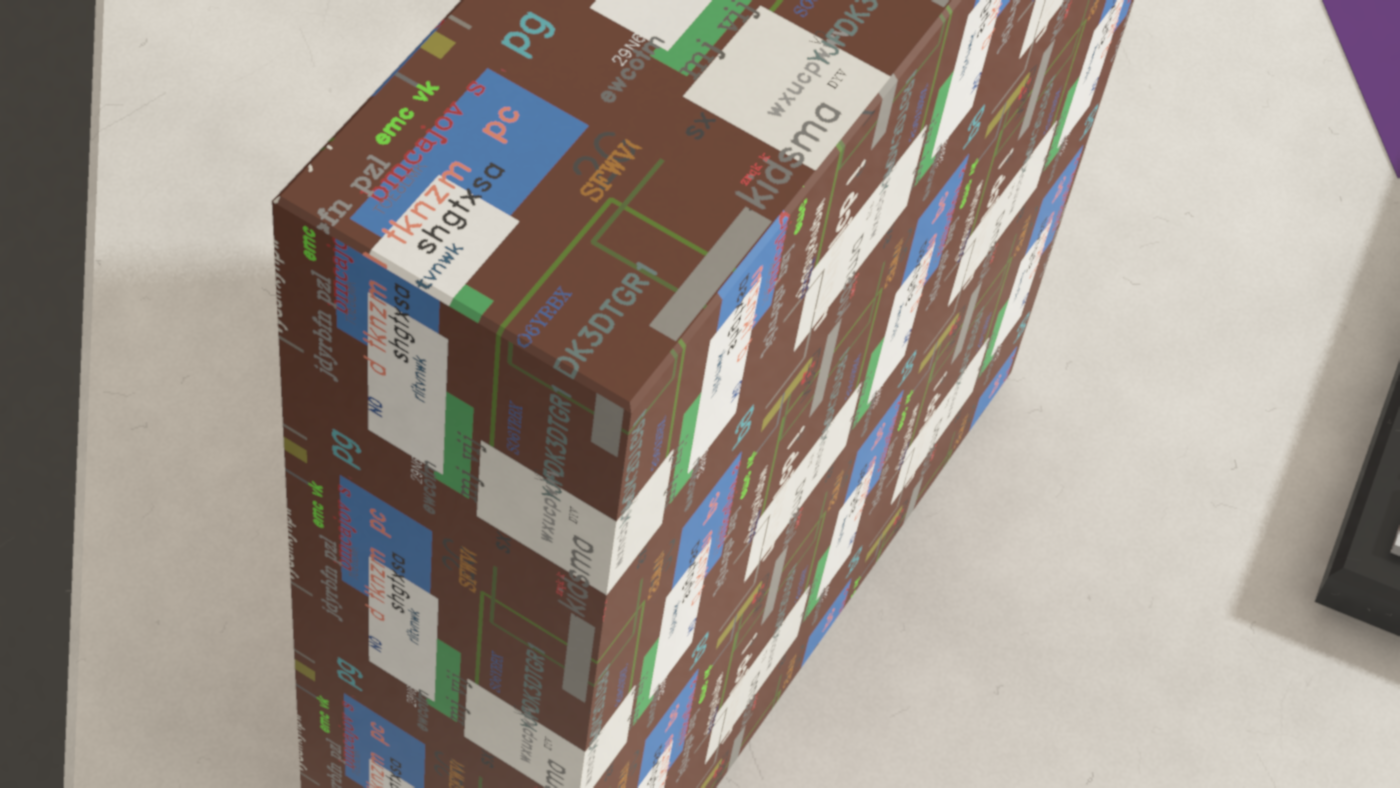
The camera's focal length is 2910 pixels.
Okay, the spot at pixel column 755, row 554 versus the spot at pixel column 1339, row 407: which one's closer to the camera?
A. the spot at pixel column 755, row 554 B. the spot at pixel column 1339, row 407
A. the spot at pixel column 755, row 554

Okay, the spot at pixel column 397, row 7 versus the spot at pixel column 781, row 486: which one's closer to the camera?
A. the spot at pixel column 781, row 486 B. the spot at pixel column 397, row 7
A. the spot at pixel column 781, row 486

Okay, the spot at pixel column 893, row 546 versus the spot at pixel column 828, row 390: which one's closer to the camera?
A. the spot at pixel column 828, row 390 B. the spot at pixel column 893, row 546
A. the spot at pixel column 828, row 390

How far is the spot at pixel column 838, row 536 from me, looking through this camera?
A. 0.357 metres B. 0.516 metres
B. 0.516 metres

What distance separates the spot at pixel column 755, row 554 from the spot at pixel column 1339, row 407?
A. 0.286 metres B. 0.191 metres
B. 0.191 metres

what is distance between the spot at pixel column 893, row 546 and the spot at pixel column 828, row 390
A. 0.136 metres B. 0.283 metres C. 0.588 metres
A. 0.136 metres

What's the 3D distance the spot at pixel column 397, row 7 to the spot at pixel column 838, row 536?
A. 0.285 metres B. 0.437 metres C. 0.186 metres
C. 0.186 metres

